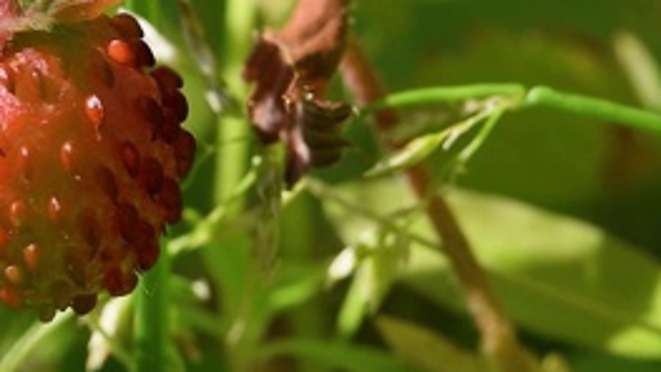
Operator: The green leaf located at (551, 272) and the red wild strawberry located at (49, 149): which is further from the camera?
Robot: I'd go with the green leaf.
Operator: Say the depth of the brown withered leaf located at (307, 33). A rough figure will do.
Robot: Close to 16 centimeters.
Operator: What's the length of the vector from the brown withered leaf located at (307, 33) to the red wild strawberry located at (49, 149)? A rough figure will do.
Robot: I'd say 2 centimeters.
